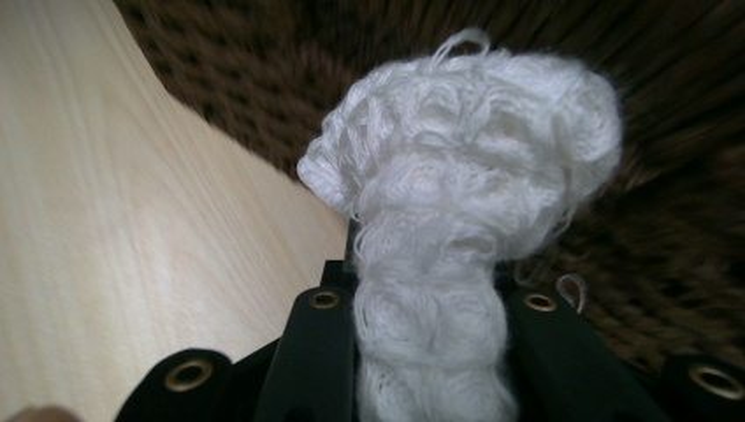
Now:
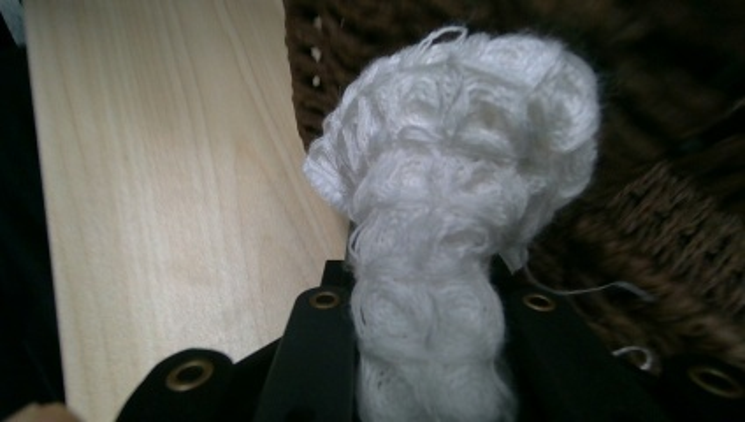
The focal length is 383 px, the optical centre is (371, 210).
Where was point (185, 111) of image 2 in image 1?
[52, 75]
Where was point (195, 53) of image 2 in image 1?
[59, 26]
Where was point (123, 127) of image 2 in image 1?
out of view
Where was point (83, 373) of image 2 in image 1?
out of view
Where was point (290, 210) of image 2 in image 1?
[158, 142]
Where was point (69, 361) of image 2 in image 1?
out of view
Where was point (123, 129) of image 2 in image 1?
out of view
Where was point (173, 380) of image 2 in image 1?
on the gripper
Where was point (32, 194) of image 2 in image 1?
out of view
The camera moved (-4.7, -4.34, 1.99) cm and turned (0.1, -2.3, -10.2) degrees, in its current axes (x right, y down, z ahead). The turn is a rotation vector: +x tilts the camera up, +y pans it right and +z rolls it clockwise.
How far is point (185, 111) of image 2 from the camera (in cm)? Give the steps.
Same point in image 1: (52, 75)
Lens distortion: small
Corrected for the turn = (52, 75) rotated by (-0.1, 2.3, 10.2) degrees = (105, 28)
Disparity in y = 28 - 111 = -83 px
Pixels from centre = 28 - 210 = -182 px
Depth = (focal length * move down - pixels from centre * move ahead) / disparity = (383 * (-4.34) - (-182) * 1.99) / (-83) = (-1662.22 - (-362.18)) / (-83) = -1300.04 / (-83) = 15.7 cm
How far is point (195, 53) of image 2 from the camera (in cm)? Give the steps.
Same point in image 1: (59, 26)
Lens distortion: small
Corrected for the turn = (59, 26) rotated by (-0.1, 2.3, 10.2) degrees = (120, -17)
Disparity in x = 120 - 195 = -75 px
Pixels from centre = 120 - 371 = -251 px
Depth = (focal length * move right - pixels from centre * move ahead) / disparity = (383 * (-4.7) - (-251) * 1.99) / (-75) = (-1800.1 - (-499.49)) / (-75) = -1300.61 / (-75) = 17.3 cm
